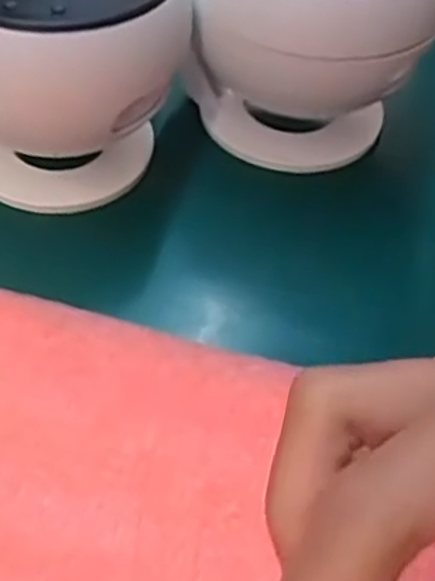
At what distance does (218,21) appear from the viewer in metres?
0.350

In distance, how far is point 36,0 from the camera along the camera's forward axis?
0.301 metres

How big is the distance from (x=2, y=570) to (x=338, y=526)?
0.530ft

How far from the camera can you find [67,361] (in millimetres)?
313

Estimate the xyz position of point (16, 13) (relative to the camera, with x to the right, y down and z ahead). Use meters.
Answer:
(-0.075, -0.104, 0.294)

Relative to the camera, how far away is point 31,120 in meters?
0.323

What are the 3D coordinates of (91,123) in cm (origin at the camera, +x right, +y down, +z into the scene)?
(-5.1, -6.8, 32.5)

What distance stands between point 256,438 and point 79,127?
0.457ft

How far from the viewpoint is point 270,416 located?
30.5 cm

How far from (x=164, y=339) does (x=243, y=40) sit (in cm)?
13.1

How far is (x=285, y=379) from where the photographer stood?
31.6 cm

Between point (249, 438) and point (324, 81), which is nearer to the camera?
point (249, 438)

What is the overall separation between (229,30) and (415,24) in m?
0.075

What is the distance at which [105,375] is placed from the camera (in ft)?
1.019

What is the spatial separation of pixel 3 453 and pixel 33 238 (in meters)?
0.163

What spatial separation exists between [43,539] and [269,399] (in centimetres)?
9.4

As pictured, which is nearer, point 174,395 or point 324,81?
point 174,395

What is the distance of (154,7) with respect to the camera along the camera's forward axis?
30.1 centimetres

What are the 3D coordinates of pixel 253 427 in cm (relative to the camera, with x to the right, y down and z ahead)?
(1.2, 4.8, 30.2)

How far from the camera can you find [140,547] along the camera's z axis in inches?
10.72
